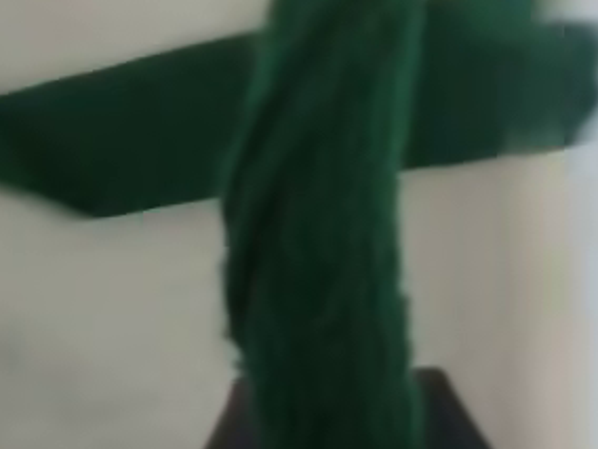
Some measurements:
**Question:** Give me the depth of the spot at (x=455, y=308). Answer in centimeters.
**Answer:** Maybe 38.5 centimeters.

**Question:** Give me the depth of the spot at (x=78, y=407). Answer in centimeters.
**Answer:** Maybe 38.3 centimeters.

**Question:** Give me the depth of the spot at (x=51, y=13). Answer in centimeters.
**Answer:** Maybe 37.8 centimeters.

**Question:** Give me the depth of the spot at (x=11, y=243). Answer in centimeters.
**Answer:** Maybe 38.2 centimeters.

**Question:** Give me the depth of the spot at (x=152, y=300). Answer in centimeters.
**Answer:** Maybe 38.4 centimeters.

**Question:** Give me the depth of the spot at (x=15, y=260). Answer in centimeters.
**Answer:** Maybe 38.2 centimeters.

